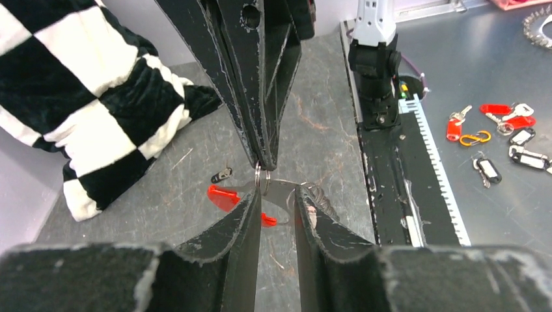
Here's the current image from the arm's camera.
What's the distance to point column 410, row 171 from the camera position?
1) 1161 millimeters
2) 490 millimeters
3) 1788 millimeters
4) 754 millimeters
2) 490 millimeters
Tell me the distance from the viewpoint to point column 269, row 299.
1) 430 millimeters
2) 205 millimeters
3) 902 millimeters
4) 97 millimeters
1) 430 millimeters
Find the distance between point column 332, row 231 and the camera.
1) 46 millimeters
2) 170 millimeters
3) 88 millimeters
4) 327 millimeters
3) 88 millimeters
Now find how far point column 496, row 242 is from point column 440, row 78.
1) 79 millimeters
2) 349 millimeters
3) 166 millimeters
2) 349 millimeters
